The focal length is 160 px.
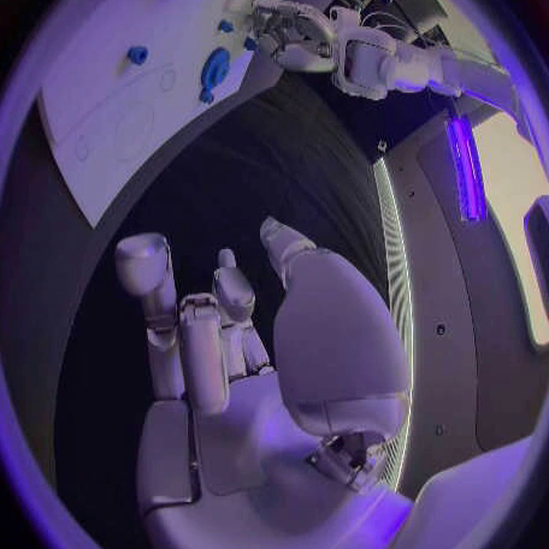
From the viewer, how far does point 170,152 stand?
0.229m

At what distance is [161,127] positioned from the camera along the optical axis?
0.540ft

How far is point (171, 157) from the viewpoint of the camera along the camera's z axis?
243 mm

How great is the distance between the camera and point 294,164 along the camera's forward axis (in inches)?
39.39

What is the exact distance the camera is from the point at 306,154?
3.652ft

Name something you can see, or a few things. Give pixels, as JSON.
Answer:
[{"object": "lit strip lamp", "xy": [461, 167]}]

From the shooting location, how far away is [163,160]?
22.2 centimetres

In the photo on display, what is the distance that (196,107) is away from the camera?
0.213m

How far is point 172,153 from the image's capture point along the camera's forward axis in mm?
239
